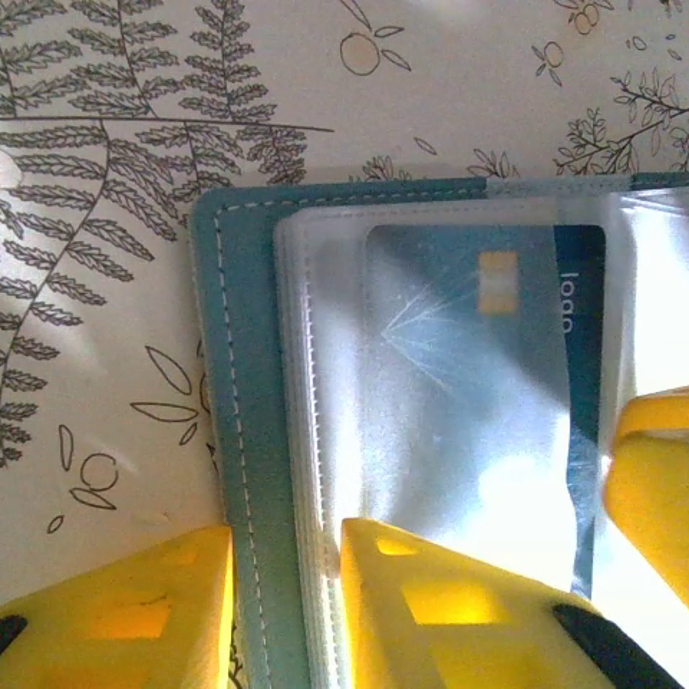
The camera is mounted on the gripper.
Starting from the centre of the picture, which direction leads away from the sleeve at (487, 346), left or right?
Left
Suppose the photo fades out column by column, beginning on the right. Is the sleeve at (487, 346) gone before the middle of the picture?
Yes
